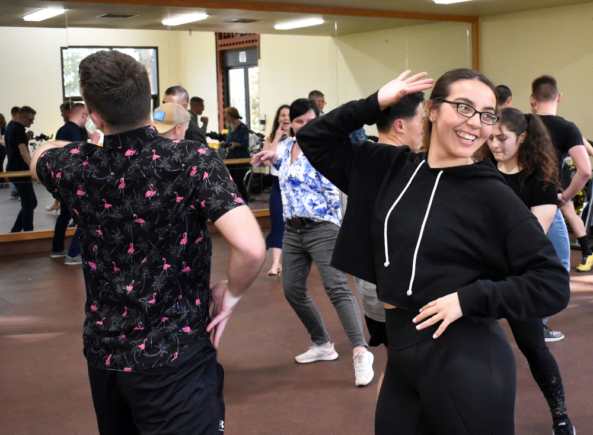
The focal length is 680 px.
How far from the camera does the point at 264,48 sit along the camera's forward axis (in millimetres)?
9695

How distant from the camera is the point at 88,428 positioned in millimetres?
3203

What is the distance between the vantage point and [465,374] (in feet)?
5.28

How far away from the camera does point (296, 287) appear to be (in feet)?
12.3

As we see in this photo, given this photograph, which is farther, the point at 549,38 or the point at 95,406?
the point at 549,38

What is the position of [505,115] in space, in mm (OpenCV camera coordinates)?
(992, -486, 3242)

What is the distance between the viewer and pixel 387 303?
1.75m

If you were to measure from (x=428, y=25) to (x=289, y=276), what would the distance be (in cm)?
760

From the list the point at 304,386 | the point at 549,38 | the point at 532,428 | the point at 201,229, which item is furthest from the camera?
the point at 549,38

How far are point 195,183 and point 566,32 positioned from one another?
889 centimetres

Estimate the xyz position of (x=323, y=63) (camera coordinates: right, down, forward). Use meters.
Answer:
(0.39, -2.23, 9.91)

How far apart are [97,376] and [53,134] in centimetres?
689

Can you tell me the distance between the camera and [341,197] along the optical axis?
15.4ft

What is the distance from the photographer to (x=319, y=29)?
9.73 m

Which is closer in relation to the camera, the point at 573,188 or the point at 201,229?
the point at 201,229

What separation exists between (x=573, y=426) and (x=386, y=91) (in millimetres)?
2007

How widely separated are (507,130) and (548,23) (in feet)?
23.5

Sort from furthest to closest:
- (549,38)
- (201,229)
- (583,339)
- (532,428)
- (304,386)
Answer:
(549,38) > (583,339) > (304,386) > (532,428) > (201,229)

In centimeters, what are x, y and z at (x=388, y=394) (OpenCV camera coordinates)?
(24, 47, 179)

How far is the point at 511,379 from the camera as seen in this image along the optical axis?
5.39 ft

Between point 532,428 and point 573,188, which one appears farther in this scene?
point 573,188

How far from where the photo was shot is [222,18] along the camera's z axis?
884 centimetres

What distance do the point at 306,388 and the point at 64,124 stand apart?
5.29m
